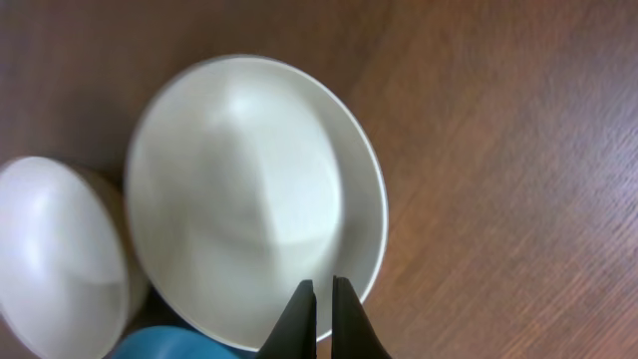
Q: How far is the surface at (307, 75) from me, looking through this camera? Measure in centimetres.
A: 24.3 centimetres
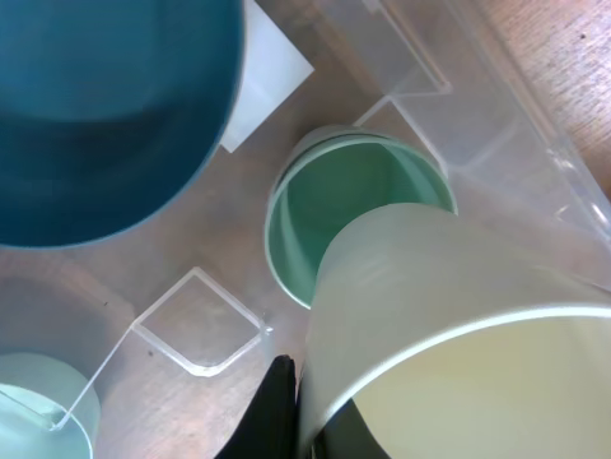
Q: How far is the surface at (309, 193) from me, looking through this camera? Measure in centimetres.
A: 27.0 centimetres
